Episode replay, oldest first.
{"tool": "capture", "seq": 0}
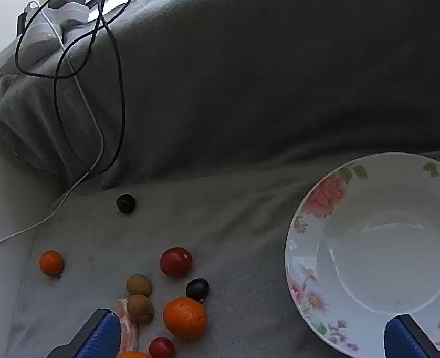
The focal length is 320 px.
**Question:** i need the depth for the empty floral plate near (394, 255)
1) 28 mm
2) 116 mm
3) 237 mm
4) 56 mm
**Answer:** 3) 237 mm

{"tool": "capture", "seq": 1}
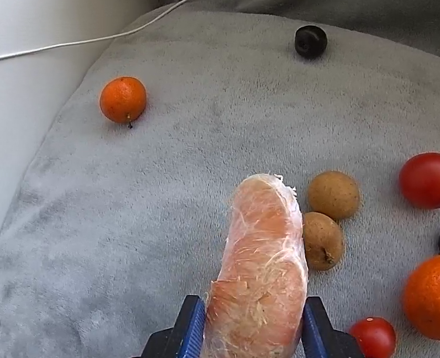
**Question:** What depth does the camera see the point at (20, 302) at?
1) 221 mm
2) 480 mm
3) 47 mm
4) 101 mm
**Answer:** 1) 221 mm

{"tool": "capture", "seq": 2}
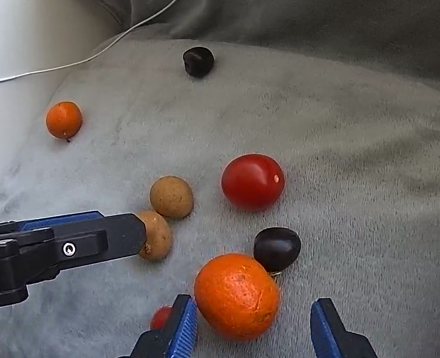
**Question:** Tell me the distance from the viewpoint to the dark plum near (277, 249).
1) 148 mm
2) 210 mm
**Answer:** 1) 148 mm

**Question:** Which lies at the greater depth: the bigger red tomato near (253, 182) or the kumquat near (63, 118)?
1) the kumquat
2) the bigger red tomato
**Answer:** 1) the kumquat

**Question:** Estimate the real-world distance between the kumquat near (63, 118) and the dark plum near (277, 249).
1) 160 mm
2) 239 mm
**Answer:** 2) 239 mm

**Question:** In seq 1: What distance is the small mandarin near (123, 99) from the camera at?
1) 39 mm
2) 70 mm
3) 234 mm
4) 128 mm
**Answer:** 3) 234 mm

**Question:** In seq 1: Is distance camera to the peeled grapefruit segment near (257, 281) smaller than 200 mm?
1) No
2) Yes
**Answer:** 2) Yes

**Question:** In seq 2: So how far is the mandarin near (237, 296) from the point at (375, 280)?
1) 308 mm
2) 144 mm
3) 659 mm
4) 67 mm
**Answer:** 4) 67 mm

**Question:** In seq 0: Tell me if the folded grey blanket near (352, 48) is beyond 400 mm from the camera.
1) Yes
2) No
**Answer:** 2) No

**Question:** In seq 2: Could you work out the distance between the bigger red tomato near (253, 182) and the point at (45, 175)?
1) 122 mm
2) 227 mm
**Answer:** 2) 227 mm

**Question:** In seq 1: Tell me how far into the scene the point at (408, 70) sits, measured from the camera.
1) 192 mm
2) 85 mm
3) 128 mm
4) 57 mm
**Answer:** 1) 192 mm

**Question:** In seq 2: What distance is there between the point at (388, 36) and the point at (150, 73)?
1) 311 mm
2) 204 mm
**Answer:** 2) 204 mm

